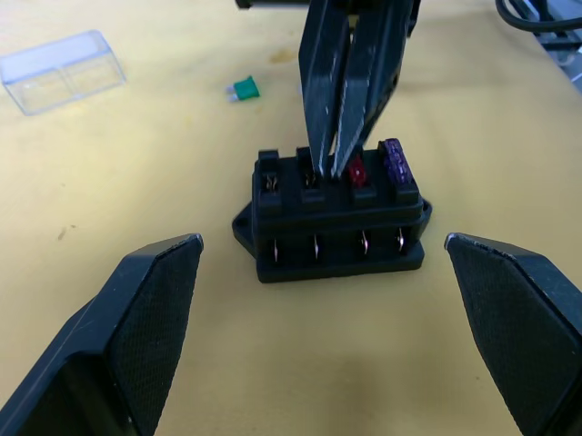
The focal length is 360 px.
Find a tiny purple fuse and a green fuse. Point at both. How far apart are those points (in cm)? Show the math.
Tiny purple fuse: at (395, 161), depth ≈ 12.3 cm
Green fuse: at (245, 90), depth ≈ 21.1 cm
Gap in the image plane ≈ 8.3 cm
Depth gap = 21.1 - 12.3 = 8.8 cm
Distance = √(gap in the image plane² + depth gap²) = √(8.3² + 8.8²) = 12.1 cm
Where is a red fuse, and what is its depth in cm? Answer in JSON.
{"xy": [358, 177], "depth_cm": 12.5}
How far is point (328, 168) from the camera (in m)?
0.128
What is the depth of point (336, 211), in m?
0.123
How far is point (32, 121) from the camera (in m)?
0.210
